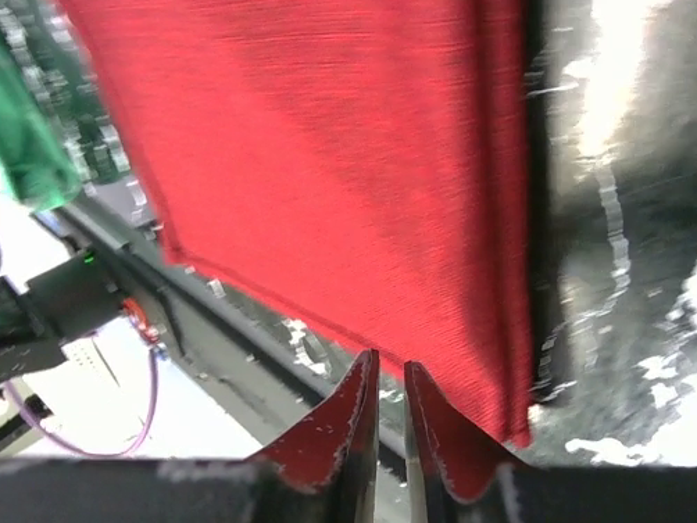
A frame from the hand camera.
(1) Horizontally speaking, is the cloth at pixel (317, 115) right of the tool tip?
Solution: nope
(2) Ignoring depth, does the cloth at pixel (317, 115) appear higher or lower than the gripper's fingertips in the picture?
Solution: higher
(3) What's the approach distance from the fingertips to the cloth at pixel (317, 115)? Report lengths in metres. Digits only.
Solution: 0.070
